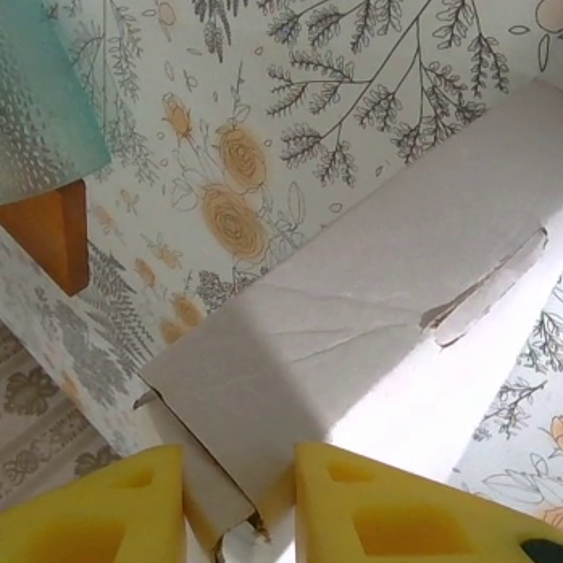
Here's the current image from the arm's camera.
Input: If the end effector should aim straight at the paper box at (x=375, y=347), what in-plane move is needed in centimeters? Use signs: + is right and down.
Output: 2.4, -0.6
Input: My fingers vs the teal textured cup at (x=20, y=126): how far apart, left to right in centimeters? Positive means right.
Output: -9.7
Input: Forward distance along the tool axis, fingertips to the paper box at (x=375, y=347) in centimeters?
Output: 2.3
